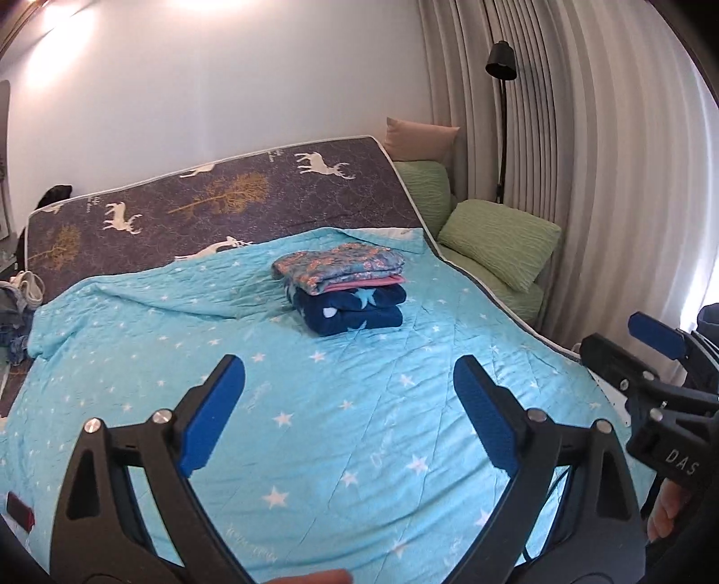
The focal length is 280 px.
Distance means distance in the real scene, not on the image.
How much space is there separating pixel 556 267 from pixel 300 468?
122.7 cm

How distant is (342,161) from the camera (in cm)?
118.6

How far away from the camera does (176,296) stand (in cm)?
73.5

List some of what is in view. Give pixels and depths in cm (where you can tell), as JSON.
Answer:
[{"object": "black floor lamp", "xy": [501, 63]}, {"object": "deer-print mattress", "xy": [252, 198], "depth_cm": 104.6}, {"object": "light blue star quilt", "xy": [360, 427], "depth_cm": 33.0}, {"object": "floral garment", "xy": [339, 267], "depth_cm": 49.7}, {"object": "navy star garment", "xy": [355, 312], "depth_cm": 52.5}]

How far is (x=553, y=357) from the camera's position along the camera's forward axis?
498 millimetres

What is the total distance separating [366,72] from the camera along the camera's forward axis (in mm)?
1194

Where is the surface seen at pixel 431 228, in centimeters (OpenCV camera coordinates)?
(40.9, -27.9, 127.8)

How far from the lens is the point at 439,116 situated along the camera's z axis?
1364mm

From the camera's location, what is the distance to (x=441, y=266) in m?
0.94

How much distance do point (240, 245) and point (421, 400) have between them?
2.585 feet

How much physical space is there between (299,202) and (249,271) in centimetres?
38.9

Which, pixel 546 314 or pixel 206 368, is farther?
pixel 546 314

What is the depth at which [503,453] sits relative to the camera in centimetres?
6.2

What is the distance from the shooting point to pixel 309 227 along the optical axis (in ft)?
3.37

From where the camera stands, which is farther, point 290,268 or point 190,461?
point 290,268

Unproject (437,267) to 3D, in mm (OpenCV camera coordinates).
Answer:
(317, -68, 941)

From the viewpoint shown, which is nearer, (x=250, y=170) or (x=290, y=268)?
(x=290, y=268)

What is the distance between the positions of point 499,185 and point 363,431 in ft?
4.21
